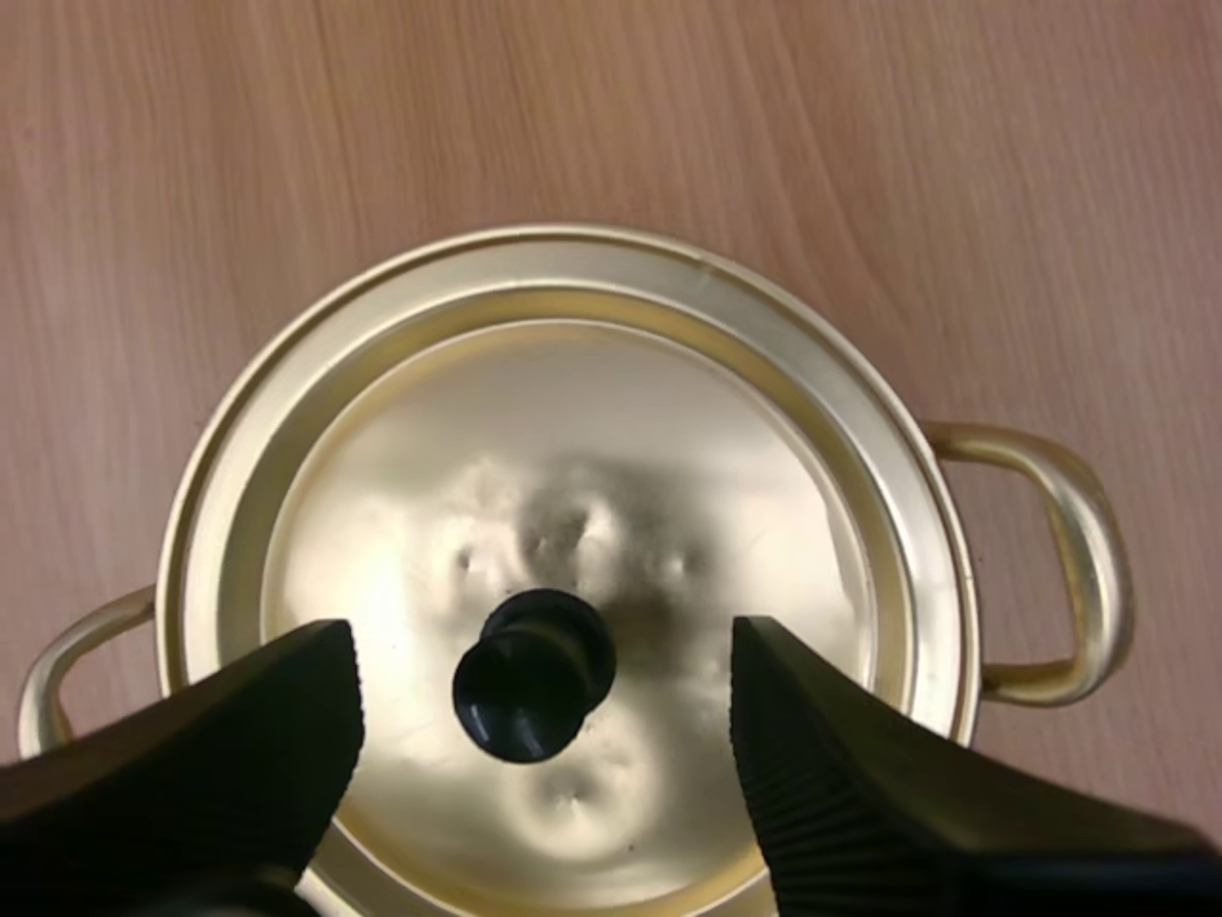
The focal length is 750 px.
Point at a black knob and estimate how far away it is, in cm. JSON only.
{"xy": [537, 673], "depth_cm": 12.5}
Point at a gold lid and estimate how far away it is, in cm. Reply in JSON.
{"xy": [575, 440], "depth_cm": 16.0}
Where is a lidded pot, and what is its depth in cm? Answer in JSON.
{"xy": [1070, 554], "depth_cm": 12.3}
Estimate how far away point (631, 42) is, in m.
0.22
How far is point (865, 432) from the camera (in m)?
0.14
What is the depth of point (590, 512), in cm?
16.1
